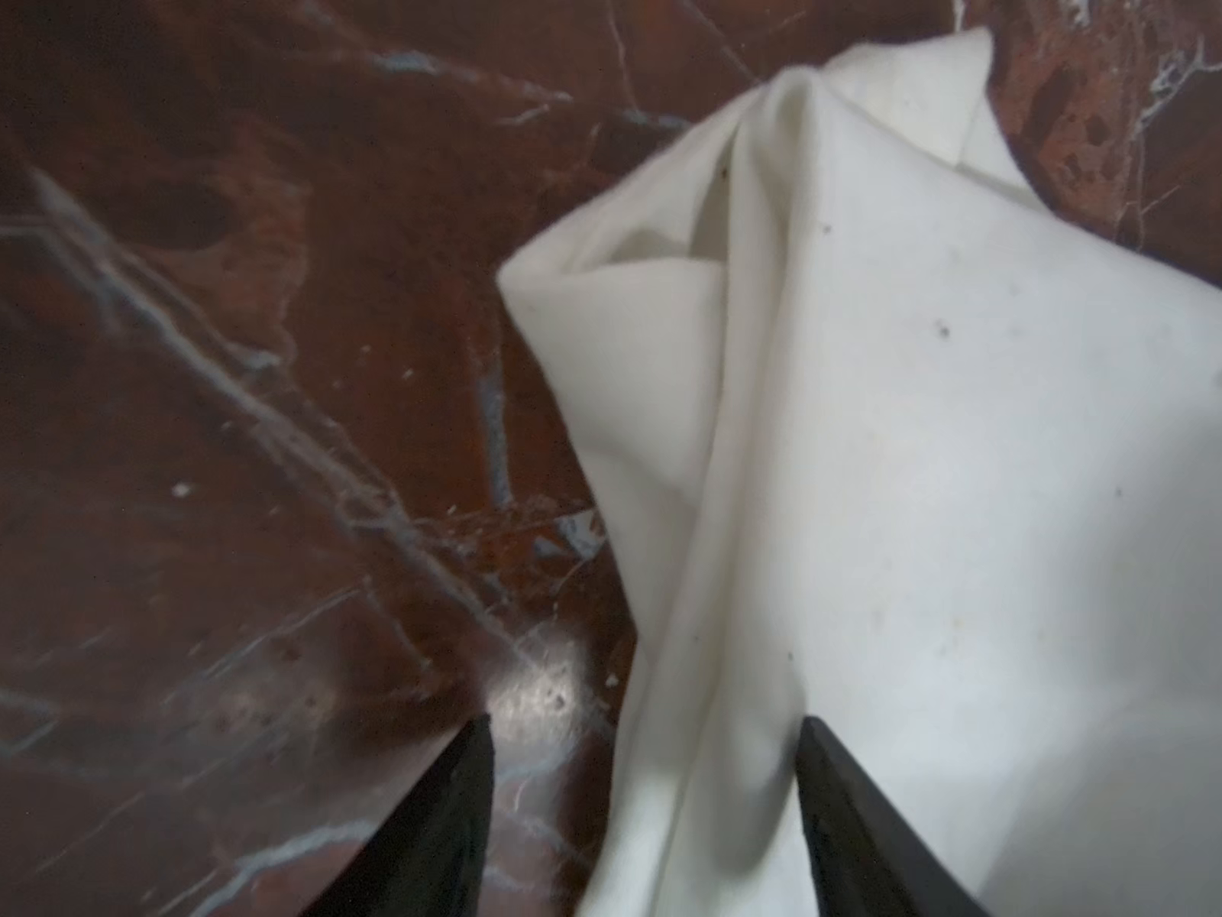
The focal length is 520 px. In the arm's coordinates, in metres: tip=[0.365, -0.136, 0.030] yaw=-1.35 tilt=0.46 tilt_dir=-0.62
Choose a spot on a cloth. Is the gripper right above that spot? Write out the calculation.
Cloth: pixel (980, 475)
Where the gripper would land: (609, 691)
Gap right in the image ~ 0.066 m
Gap up in the image ~ 0.046 m
Image right, in the arm's axes = (cos(yaw), sin(yaw)) = (cos(-1.35), sin(-1.35)) = (0.219, -0.976)
Image up, in the arm's axes = (-sin(yaw), cos(yaw)) = (0.976, 0.219)
Move = gap right * image right + gap up * image up = 0.066 * (0.219, -0.976) + 0.046 * (0.976, 0.219) = (0.059, -0.054) m
Target = tip + move = (0.365, -0.136) + (0.059, -0.054) = (0.424, -0.190) m
Length of the move = sqrt(0.059**2 + (-0.054)**2) = 0.080 m
Lined up (within 0.02 m)? 0.080 >= 0.02, so no
